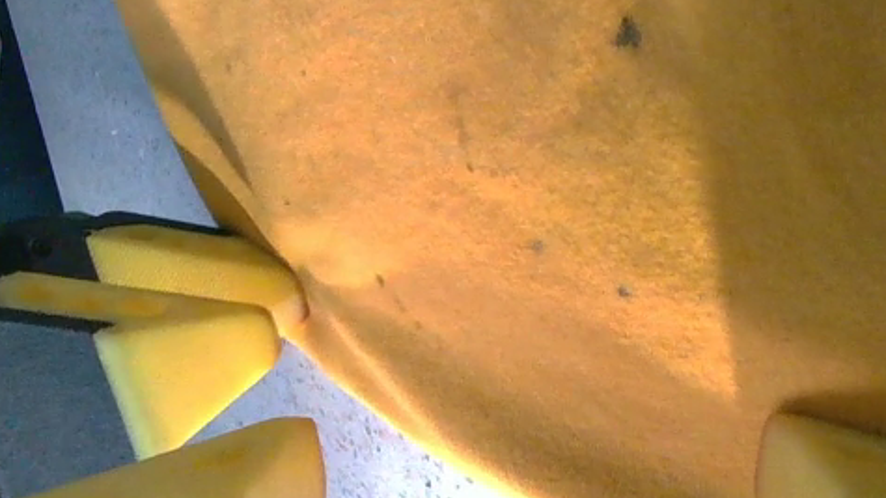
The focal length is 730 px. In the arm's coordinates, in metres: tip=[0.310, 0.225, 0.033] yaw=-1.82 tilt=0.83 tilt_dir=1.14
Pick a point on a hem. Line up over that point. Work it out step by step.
Hem: at (472, 467)
Where the gripper would land: (637, 393)
Offset right in the image ~ -0.037 m
Offset up in the image ~ -0.035 m
Image right, in the arm's axes = (cos(yaw), sin(yaw)) = (cos(-1.82), sin(-1.82)) = (-0.247, -0.969)
Image up, in the arm's axes = (-sin(yaw), cos(yaw)) = (0.969, -0.247)
Move = offset right * image right + offset up * image up = -0.037 * (-0.247, -0.969) + (-0.035) * (0.969, -0.247) = (-0.025, 0.044) m
New position = tip + move = (0.310, 0.225) + (-0.025, 0.044) = (0.285, 0.269) m
Length of the move = sqrt((-0.025)**2 + 0.044**2) = 0.051 m
Lined up before moving (within 0.02 m)? 0.051 >= 0.02, so no
